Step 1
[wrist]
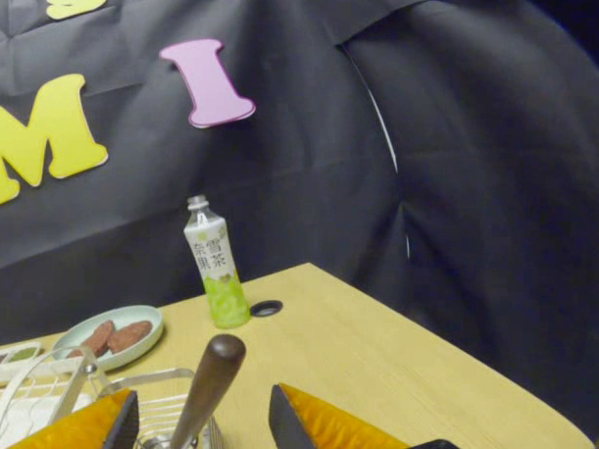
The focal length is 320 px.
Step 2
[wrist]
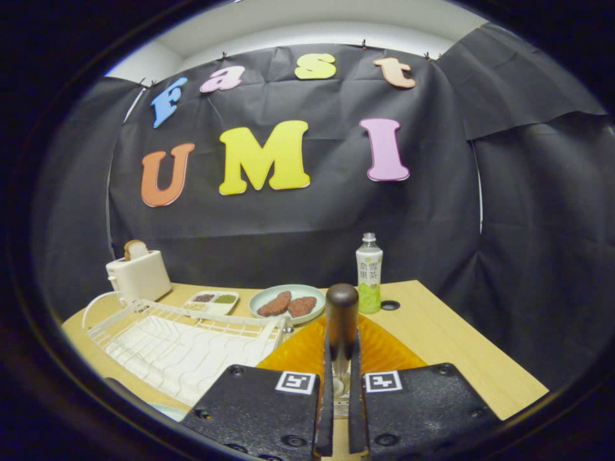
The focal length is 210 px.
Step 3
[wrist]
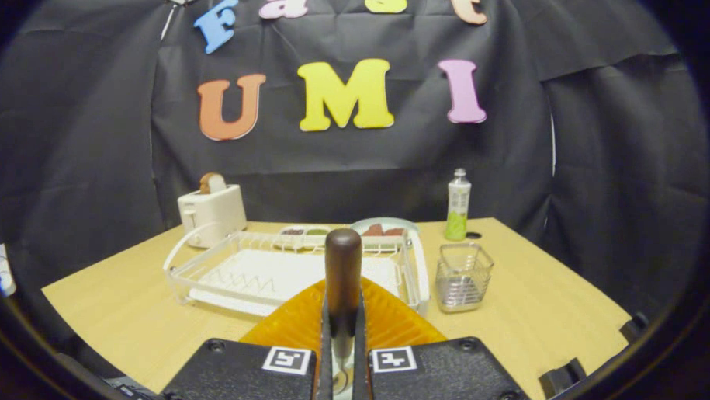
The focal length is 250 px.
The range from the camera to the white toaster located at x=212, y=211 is 56 cm.
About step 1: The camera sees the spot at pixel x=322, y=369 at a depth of 31 cm.
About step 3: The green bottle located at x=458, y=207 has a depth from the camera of 64 cm.
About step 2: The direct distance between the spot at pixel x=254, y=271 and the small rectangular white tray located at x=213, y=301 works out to 23 cm.
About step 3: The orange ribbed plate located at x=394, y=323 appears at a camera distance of 9 cm.
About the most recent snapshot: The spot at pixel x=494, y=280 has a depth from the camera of 42 cm.
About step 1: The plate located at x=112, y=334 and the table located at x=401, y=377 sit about 44 cm from each other.
